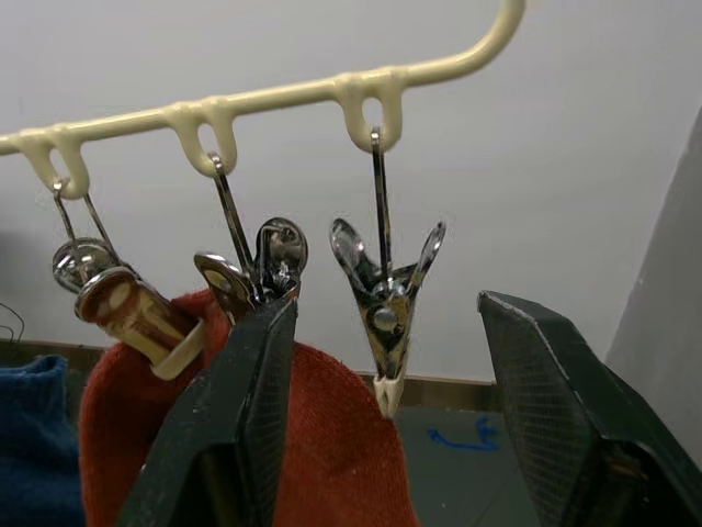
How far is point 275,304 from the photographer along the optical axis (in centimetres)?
9.4

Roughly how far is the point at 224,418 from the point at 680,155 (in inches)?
33.76

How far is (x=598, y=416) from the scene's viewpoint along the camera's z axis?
2.44 inches

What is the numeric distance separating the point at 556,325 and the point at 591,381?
1.4 centimetres

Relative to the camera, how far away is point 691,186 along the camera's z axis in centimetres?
63.3

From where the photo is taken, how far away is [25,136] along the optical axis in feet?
0.49

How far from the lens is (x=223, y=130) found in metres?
0.14

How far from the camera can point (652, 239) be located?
2.383ft

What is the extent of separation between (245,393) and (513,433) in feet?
0.18

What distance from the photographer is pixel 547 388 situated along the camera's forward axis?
0.236ft

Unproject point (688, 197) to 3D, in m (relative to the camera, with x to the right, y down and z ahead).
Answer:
(0.516, -0.096, 0.642)

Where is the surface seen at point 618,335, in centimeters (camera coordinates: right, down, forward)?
(52.2, 14.7, 82.3)

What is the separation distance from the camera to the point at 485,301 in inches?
4.26

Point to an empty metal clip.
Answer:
[386, 307]
